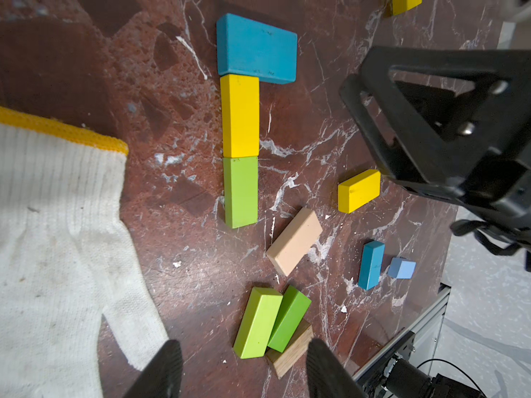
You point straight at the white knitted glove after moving 11.3cm to the left and 1.4cm up.
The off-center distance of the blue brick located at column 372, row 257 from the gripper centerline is 17.1cm to the right.
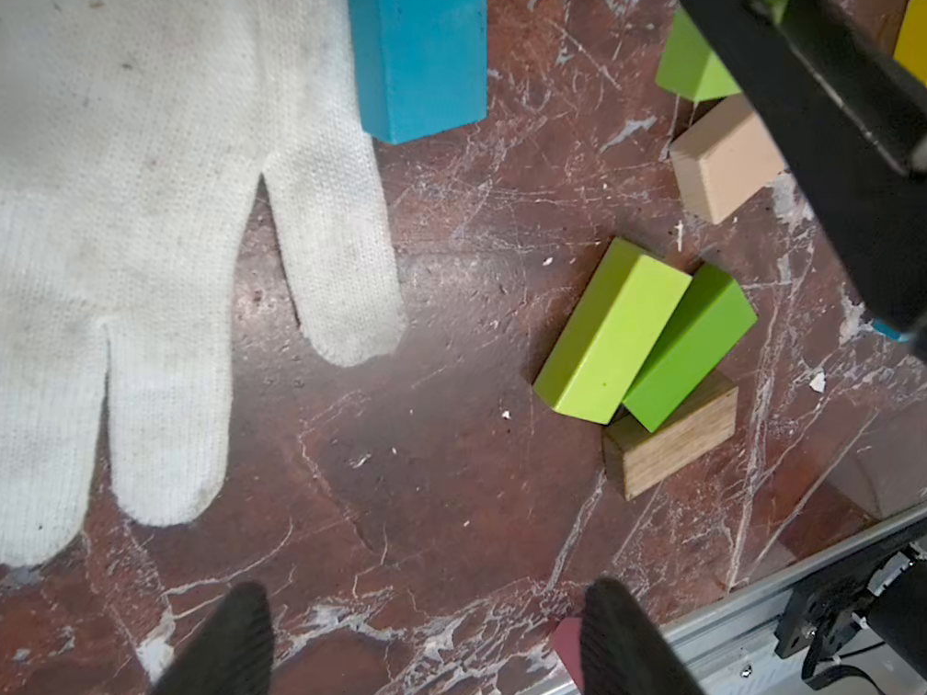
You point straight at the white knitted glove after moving 7.6cm to the left and 7.2cm up.
